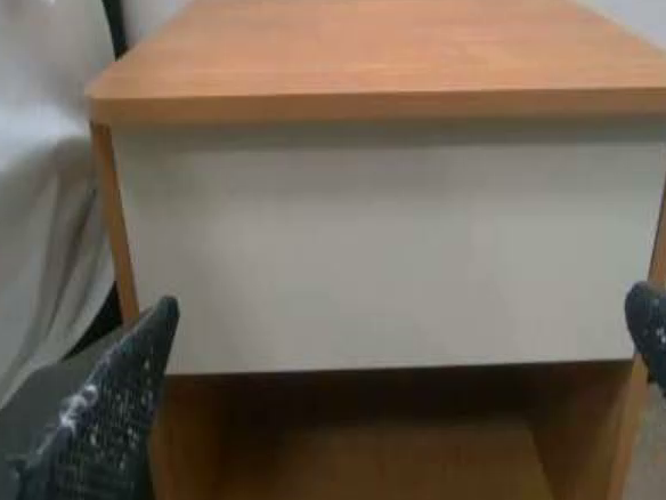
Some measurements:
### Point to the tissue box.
Can't see any tissue box

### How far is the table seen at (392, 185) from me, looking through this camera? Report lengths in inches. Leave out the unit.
14.6

